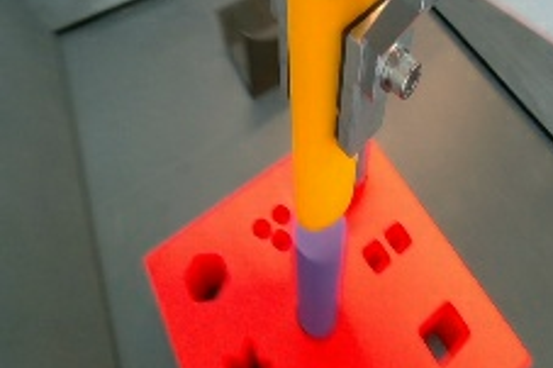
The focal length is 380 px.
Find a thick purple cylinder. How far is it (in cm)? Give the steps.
Position in the image: (320, 254)
Endpoints: (298, 277), (339, 277)
Size in the image = 339 - 298 = 41 px
Actual size ≈ 2.6 cm
Distance = focal length × actual size / size in the image = 380 × 2.6 / 41 = 24.1 cm
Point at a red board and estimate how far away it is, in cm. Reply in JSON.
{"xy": [420, 349], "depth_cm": 29.5}
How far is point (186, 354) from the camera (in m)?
0.295
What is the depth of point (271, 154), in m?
0.444
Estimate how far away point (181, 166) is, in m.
0.438
